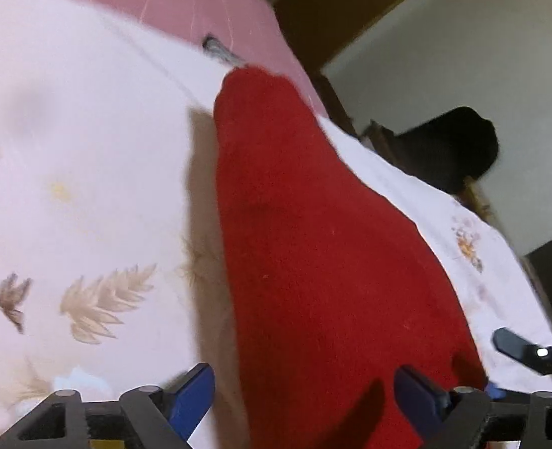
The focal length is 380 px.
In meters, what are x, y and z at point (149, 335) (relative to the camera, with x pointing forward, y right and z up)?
(0.152, -0.055, -0.046)

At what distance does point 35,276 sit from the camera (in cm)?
13.6

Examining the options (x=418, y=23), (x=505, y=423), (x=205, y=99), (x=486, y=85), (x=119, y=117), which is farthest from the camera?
(x=418, y=23)

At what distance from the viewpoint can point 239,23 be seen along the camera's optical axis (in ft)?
4.104

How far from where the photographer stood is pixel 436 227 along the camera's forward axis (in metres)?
0.517

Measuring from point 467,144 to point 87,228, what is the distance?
2369mm

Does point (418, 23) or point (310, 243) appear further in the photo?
point (418, 23)

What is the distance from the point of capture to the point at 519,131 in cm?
196.9

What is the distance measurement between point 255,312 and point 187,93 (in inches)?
8.28

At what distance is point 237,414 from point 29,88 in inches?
8.69

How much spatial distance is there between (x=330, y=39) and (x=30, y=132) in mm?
3345

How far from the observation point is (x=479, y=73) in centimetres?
221.6

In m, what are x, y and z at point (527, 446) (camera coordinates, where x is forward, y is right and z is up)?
(0.057, 0.054, -0.046)

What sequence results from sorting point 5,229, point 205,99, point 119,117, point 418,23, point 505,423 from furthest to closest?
point 418,23
point 205,99
point 119,117
point 5,229
point 505,423

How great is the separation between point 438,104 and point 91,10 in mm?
2633

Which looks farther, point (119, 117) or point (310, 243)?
point (119, 117)

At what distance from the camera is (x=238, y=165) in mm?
203

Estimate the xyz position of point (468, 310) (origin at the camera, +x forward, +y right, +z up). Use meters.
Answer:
(0.436, 0.250, -0.106)

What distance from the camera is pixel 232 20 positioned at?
3.981 ft

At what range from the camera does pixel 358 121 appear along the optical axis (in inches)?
118.80

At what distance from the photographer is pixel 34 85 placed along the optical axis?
0.188 m

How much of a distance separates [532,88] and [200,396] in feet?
8.627

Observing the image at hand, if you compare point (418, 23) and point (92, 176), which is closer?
point (92, 176)
